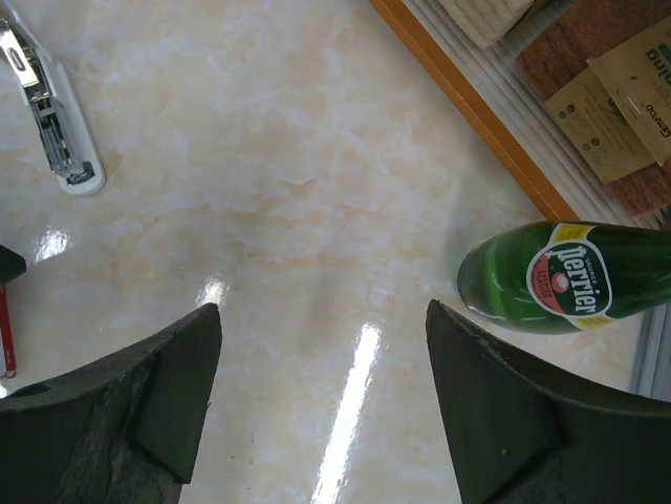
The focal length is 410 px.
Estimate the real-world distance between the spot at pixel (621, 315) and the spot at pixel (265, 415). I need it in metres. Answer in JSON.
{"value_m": 0.225}
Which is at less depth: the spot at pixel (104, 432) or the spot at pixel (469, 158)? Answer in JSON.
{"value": "spot at pixel (104, 432)"}
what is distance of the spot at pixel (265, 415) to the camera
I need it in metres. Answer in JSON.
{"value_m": 0.290}
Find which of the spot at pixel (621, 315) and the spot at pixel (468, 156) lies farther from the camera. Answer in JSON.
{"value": "spot at pixel (468, 156)"}
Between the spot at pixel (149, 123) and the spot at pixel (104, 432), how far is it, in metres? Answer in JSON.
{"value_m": 0.289}
